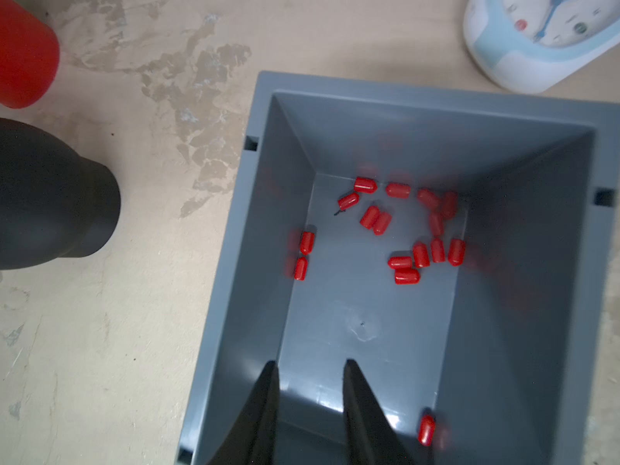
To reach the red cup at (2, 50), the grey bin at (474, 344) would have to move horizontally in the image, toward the left.
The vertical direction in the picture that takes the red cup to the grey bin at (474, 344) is down.
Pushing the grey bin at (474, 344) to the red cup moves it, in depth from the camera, farther
